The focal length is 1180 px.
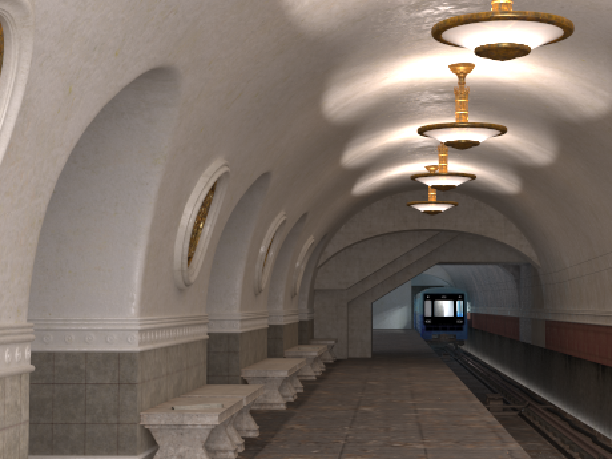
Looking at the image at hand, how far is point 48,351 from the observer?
906cm

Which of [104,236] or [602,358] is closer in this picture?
[104,236]

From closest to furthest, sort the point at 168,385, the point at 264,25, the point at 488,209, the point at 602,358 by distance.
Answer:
the point at 264,25 < the point at 168,385 < the point at 602,358 < the point at 488,209

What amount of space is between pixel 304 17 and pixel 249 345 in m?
7.58

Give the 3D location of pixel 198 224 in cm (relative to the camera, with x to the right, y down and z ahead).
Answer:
(-96, -5, 1071)

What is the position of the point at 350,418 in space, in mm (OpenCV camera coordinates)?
(524, 2207, 13792)

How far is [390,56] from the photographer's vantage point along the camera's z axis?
12089 mm

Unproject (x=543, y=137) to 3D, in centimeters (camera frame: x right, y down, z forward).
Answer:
(337, -130, 1661)

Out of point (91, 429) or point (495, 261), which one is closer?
point (91, 429)

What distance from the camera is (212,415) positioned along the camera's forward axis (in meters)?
9.01

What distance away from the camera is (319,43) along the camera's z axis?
10.2 m

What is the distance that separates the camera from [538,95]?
46.5 ft

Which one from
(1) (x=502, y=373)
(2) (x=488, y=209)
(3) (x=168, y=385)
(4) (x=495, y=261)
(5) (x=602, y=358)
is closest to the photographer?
(3) (x=168, y=385)

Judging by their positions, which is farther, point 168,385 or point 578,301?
point 578,301

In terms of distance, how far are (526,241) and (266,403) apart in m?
13.6

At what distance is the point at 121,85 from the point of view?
6881 millimetres

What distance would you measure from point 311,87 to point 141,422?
4096 mm

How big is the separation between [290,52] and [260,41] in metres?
0.99

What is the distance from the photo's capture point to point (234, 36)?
831cm

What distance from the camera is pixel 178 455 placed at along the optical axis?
29.8 feet

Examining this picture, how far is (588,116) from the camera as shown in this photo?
14.0 meters

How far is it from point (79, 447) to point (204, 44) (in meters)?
3.26

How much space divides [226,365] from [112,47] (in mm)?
9006
